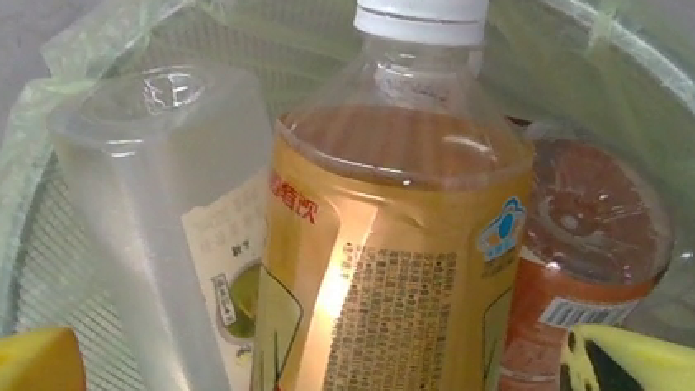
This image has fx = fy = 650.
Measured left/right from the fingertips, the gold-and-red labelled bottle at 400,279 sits 0.018 m to the right.
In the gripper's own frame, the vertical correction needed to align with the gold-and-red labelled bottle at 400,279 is 0.022 m down.
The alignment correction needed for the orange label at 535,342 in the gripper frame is 0.065 m to the right and 0.071 m down.
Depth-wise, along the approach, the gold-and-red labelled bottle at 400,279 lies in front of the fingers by 0.043 m.
